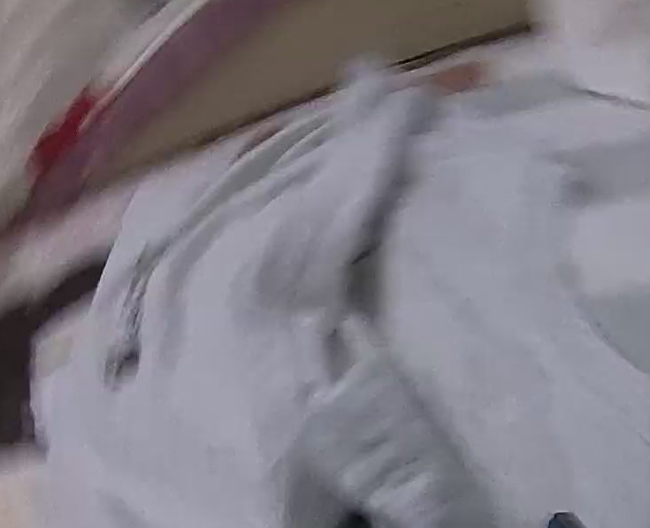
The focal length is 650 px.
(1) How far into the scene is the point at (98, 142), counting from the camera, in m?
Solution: 0.760 m
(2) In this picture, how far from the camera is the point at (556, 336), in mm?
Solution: 253 mm
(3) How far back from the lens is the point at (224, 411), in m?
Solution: 0.300 m
